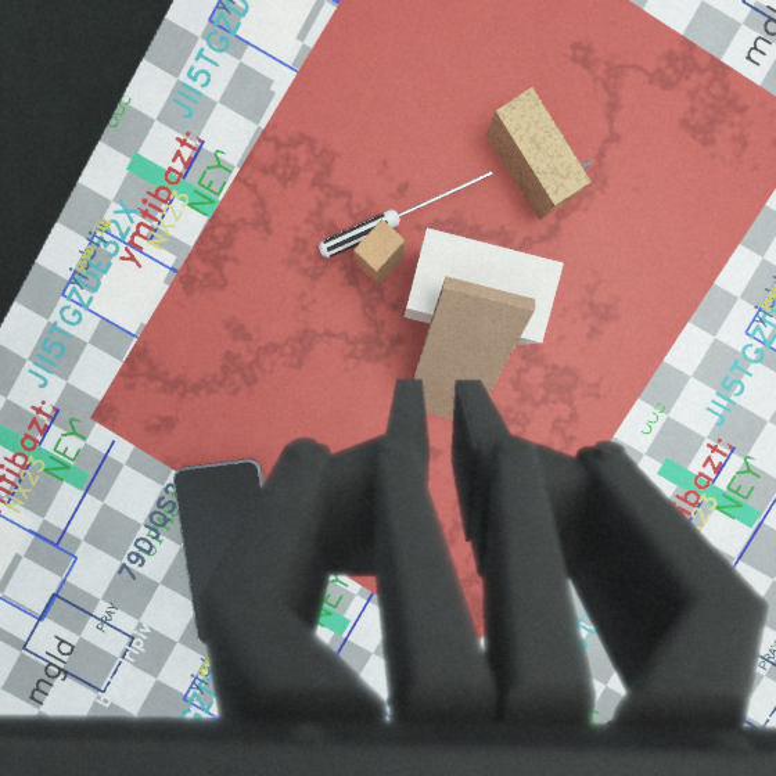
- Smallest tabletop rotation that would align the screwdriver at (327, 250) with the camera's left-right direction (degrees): 24
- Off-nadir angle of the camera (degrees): 3
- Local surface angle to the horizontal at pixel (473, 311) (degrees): 52
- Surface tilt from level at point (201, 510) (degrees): 0
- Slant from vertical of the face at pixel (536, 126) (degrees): 90
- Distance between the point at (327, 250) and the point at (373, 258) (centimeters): 7
